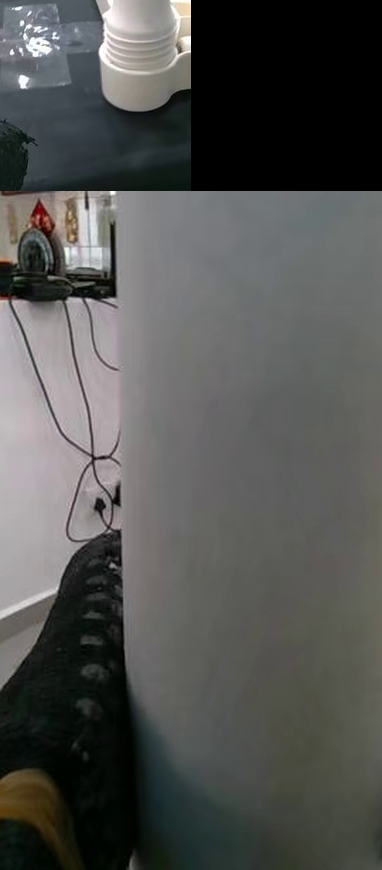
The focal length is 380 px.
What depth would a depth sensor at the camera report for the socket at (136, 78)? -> 27.6 centimeters
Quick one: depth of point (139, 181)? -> 27.7 centimeters
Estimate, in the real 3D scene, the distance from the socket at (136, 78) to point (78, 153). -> 6.9 centimeters
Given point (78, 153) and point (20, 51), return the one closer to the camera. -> point (78, 153)
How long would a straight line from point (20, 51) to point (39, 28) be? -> 4.6 centimeters
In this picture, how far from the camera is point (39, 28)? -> 40.6 centimeters
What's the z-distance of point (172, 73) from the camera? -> 29.3 centimeters
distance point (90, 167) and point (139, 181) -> 3.8 centimeters
